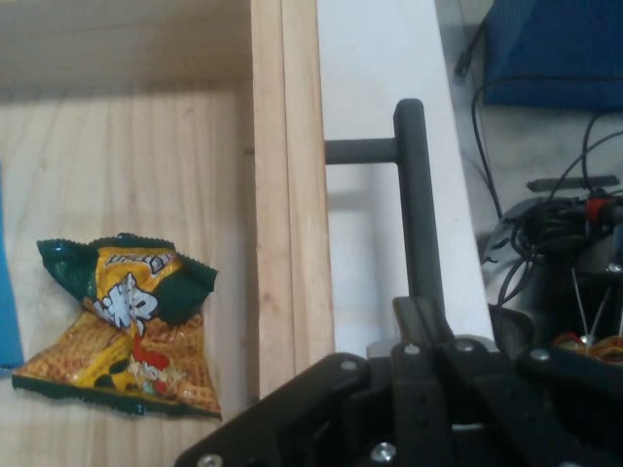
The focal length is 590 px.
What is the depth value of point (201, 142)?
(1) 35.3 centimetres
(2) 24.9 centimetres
1
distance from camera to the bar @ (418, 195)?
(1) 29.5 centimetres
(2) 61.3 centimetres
1
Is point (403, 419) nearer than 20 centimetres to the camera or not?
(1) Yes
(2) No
1
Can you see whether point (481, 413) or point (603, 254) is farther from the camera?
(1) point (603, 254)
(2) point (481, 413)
1
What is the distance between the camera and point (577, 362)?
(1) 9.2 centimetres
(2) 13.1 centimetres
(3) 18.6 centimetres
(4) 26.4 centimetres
2
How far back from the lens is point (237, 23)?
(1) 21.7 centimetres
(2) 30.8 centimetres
2
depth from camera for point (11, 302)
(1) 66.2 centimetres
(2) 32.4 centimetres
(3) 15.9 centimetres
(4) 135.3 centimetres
2
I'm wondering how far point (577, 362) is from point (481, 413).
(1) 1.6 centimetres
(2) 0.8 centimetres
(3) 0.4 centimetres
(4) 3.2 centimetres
4
